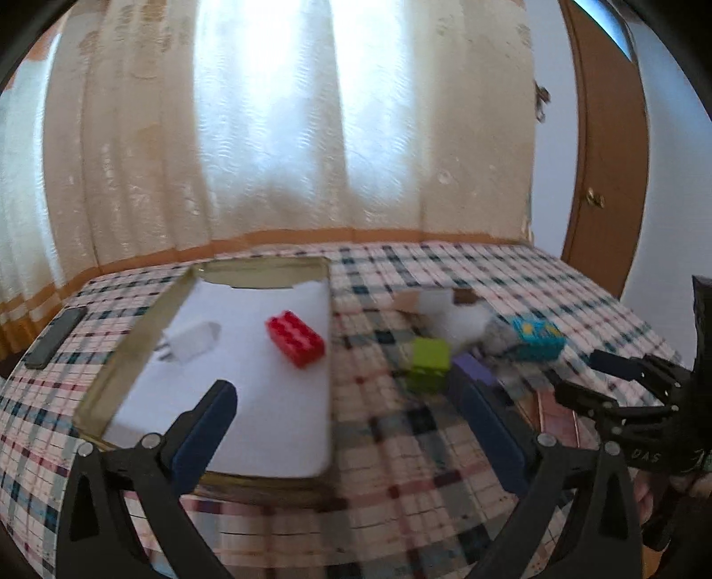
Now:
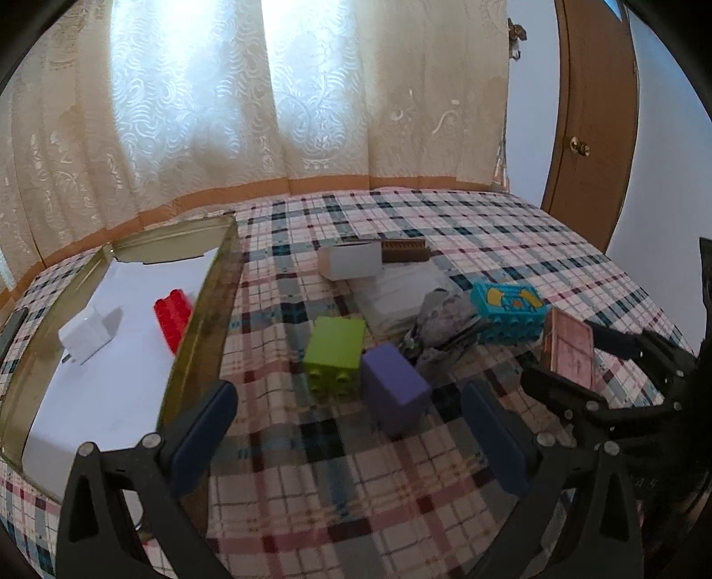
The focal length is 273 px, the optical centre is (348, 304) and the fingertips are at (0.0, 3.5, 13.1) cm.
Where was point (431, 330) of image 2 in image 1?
[491, 346]
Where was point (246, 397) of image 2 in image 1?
[360, 394]
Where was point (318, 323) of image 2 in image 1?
[417, 341]
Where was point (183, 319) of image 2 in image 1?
[304, 334]
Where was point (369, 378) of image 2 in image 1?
[457, 375]
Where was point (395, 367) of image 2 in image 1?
[476, 367]
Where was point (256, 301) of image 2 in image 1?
[350, 327]
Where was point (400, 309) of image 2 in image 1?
[466, 333]
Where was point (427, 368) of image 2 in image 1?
[489, 370]
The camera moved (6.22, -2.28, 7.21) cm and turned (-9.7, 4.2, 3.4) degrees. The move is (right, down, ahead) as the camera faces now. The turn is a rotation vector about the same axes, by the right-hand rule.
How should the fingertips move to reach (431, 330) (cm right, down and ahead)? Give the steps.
Same point in image 1: (491, 346)
Lens distortion: too large to triangulate
Estimated depth ≈ 15.1 cm
Right of the camera ≈ 4.8 cm
Down from the camera ≈ 1.5 cm
Offset = (right, down, depth) - fingertips = (4.8, 1.5, 15.1) - (0.0, 3.5, 13.1) = (4.8, -2.0, 2.0) cm
Is that point where the fingertips would close? no
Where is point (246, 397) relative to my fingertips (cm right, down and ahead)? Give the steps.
Same point in image 1: (360, 394)
Lens distortion: too large to triangulate
Estimated depth ≈ 15.9 cm
Right of the camera ≈ -6.5 cm
Down from the camera ≈ 6.0 cm
Offset = (right, down, depth) - fingertips = (-6.5, 6.0, 15.9) - (0.0, 3.5, 13.1) = (-6.5, 2.5, 2.8) cm
Is that point where the fingertips would close? no
